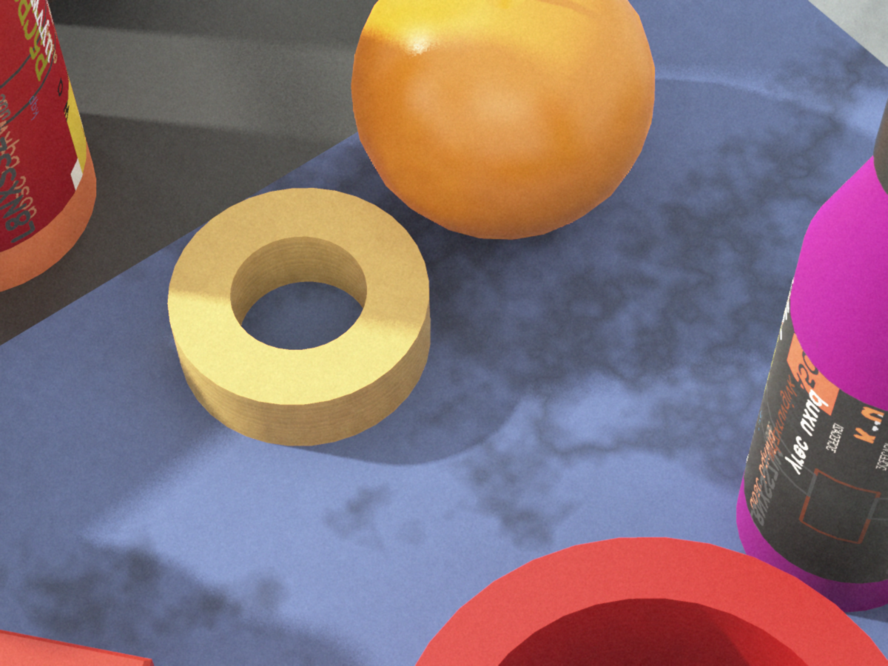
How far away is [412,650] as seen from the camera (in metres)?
0.40

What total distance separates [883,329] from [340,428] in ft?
0.49

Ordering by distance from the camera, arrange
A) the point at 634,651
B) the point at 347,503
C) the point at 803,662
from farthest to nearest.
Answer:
the point at 347,503 > the point at 634,651 > the point at 803,662

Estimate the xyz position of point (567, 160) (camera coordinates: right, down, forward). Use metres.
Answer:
(0.028, -0.039, 0.418)

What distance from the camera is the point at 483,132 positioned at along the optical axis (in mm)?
412

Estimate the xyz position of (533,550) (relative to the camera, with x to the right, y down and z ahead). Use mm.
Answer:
(20, 49, 415)

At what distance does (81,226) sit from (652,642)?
183 millimetres

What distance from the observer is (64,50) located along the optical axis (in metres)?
0.50

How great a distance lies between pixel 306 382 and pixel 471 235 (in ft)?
0.19

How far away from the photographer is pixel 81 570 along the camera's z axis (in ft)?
1.36

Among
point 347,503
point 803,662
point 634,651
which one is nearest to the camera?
point 803,662

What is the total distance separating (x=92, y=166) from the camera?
1.547 ft

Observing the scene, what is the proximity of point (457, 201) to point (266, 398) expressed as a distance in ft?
0.21

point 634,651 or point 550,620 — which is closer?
point 550,620

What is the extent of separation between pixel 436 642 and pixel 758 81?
0.669 ft

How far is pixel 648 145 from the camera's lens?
47.7 cm

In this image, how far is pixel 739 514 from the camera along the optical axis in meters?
0.41

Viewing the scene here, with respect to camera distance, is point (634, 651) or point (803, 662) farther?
point (634, 651)

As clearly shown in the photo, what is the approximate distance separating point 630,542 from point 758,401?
0.280 ft

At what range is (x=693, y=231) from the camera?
0.46m

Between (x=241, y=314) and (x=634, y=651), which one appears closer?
(x=634, y=651)

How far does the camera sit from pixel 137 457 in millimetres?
430

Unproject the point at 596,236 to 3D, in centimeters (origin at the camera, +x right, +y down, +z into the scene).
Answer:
(3.8, -2.4, 46.2)
